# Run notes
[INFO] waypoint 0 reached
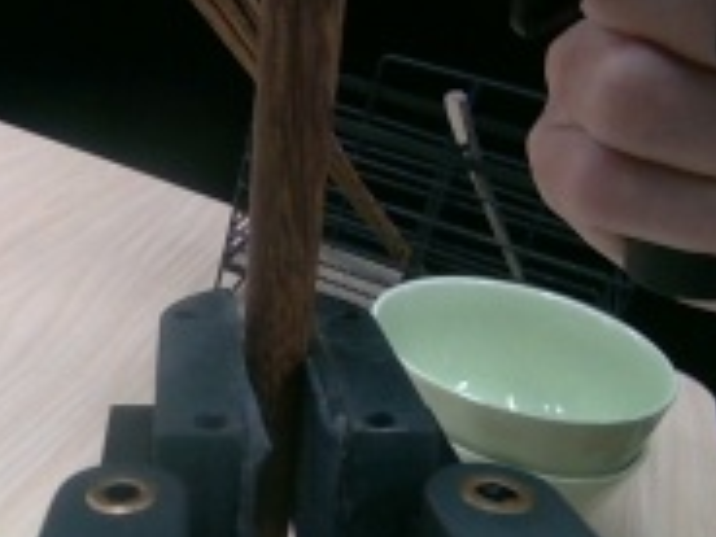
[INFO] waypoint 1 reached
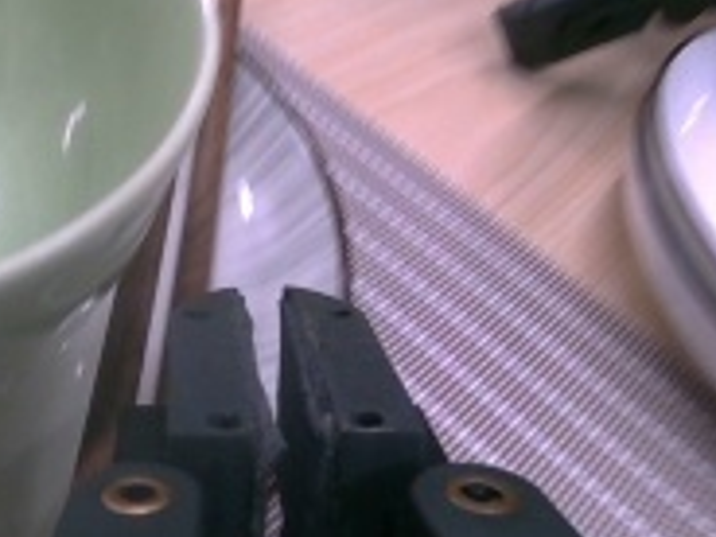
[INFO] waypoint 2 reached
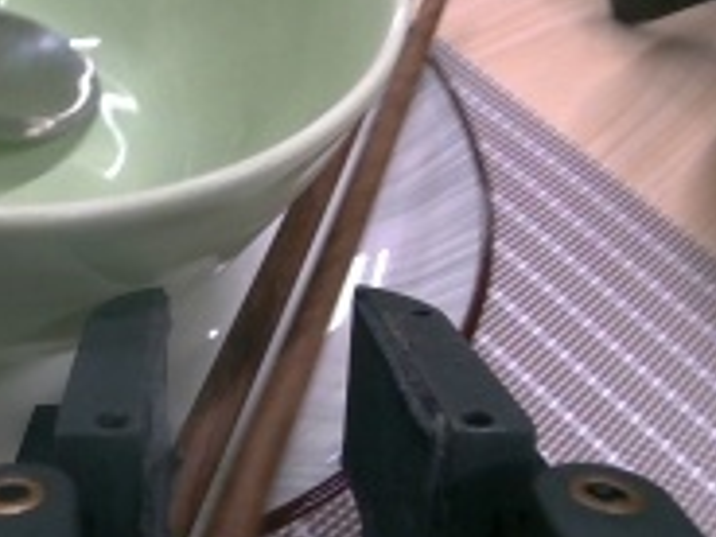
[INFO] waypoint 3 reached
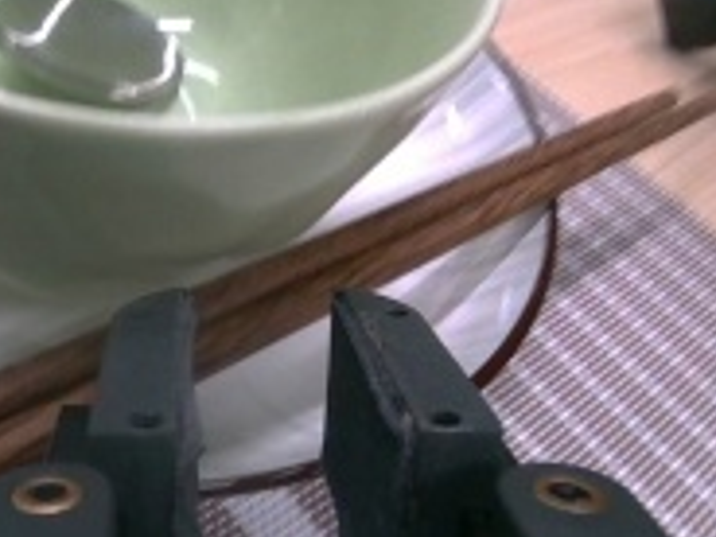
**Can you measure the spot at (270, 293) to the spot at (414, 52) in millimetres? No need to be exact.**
57 mm

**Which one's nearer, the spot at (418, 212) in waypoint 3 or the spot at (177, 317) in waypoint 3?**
The spot at (177, 317) in waypoint 3

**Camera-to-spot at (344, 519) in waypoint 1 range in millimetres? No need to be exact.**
79 mm

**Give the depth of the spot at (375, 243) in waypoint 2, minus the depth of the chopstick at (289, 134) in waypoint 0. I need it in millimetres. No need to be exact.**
95 mm

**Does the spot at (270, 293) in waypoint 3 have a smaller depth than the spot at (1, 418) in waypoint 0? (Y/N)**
Y

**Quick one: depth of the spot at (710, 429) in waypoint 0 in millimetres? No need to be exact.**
531 mm

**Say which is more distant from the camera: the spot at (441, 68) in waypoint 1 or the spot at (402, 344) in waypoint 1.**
The spot at (441, 68) in waypoint 1

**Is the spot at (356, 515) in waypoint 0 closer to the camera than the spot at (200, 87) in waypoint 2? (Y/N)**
Y

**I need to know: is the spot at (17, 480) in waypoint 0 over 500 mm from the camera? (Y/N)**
N

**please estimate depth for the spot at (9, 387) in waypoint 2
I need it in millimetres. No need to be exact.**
140 mm

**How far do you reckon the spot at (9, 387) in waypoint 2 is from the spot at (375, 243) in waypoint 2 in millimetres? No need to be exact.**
79 mm

